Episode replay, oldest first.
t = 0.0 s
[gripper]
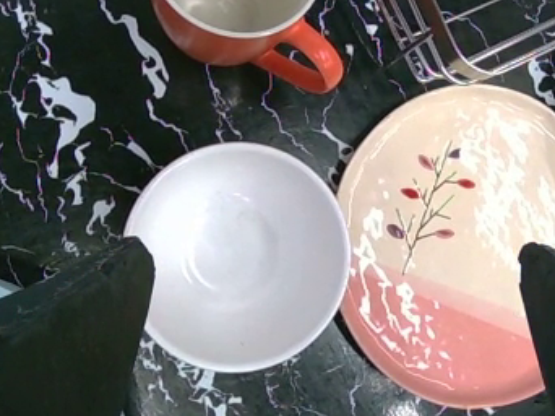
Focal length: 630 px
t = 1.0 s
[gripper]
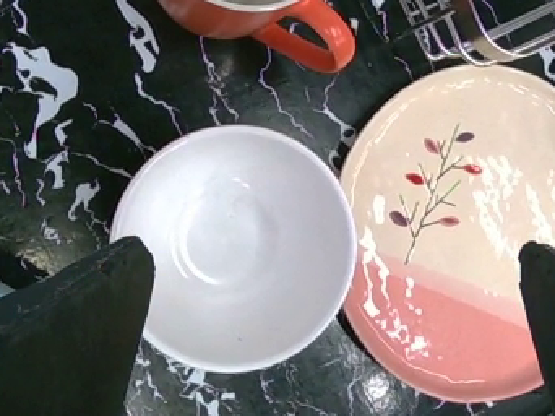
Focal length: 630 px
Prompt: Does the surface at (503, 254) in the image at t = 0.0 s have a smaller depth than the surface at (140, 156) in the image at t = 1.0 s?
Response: No.

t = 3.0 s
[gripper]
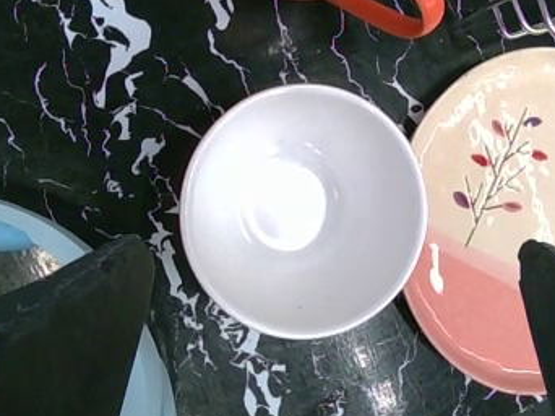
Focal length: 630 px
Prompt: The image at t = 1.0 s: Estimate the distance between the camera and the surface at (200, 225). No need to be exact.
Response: 13 in.

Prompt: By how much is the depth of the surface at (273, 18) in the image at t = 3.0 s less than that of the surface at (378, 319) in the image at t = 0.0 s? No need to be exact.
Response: 2 in.

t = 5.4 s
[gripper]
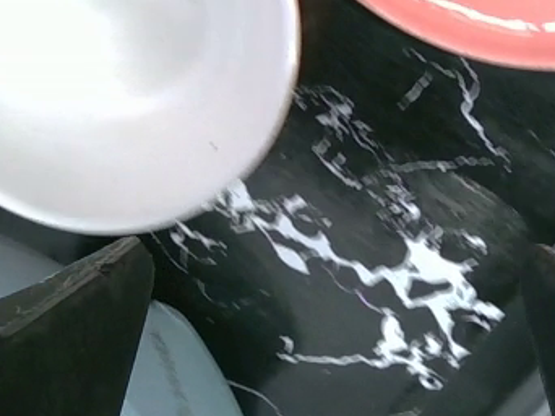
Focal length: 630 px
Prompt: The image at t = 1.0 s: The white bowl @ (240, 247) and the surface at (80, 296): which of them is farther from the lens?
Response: The white bowl @ (240, 247).

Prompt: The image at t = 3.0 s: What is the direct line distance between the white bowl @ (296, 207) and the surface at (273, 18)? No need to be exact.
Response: 4 in.

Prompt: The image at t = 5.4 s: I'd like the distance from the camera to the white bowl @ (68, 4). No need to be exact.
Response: 8 in.

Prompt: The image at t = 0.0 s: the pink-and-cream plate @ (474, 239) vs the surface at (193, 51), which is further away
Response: The pink-and-cream plate @ (474, 239).

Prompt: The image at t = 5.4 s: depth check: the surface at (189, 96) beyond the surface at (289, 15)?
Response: Yes.

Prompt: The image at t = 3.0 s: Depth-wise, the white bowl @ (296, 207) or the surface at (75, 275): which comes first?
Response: The surface at (75, 275).

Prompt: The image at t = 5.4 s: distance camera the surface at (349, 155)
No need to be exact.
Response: 9 in.

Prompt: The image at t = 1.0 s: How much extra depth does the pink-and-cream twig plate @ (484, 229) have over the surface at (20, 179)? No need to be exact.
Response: 2 in.

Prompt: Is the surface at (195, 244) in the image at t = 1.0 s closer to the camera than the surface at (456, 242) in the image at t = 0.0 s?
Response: Yes.

